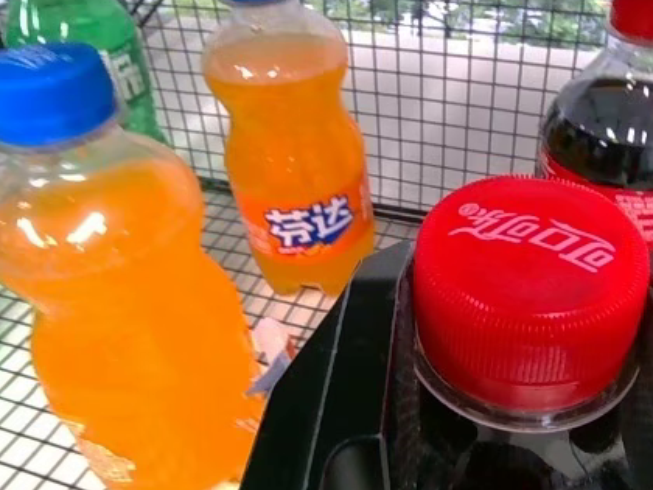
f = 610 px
<question>How far away does the red cap seen at (532, 268) sit from the point where this was shot?</question>
<answer>~76 mm.</answer>
<question>What's the distance to the green soda bottle seen at (58, 3) from the camera position?</question>
<answer>~306 mm.</answer>
<question>Estimate the red cap seen at (532, 268)'s real width, not how big it looks in the image.</question>
<answer>~28 mm.</answer>
